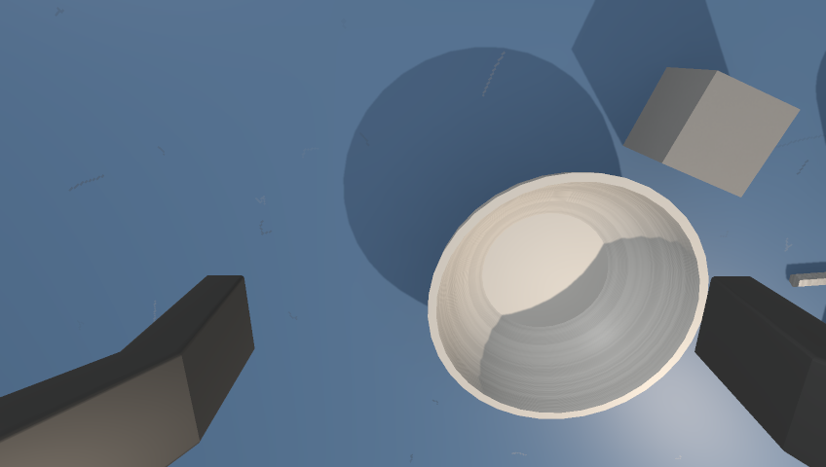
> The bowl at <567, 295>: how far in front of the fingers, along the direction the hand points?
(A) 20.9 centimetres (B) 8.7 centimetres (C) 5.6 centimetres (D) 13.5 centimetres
B
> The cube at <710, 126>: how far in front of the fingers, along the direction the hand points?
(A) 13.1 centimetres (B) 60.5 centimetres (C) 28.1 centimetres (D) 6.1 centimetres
D
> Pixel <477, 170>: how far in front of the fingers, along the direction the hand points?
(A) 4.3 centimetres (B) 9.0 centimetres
B
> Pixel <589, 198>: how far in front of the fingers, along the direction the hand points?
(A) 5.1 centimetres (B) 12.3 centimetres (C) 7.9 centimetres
C
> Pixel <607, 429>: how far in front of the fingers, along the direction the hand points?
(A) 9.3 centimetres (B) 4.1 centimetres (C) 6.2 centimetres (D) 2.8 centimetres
A
